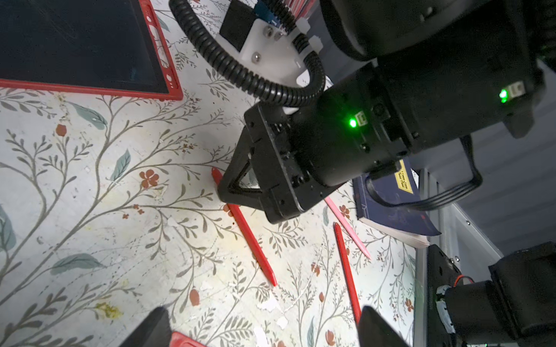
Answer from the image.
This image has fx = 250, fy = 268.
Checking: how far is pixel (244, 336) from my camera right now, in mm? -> approximately 188 millimeters
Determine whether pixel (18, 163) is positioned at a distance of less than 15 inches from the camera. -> yes
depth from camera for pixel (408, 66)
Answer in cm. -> approximately 11.9 centimeters
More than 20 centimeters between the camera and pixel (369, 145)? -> no
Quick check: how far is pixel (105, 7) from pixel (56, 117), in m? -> approximately 0.140 meters
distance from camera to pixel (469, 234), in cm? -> approximately 54.3 centimeters
